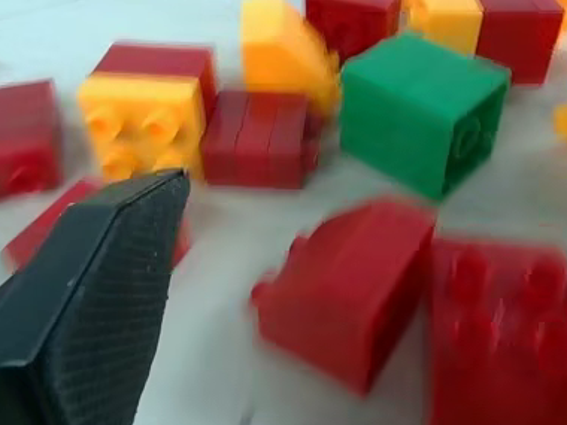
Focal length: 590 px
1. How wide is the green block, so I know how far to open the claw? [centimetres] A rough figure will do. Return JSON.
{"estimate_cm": 5}
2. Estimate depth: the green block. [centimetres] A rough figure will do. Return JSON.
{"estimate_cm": 17}
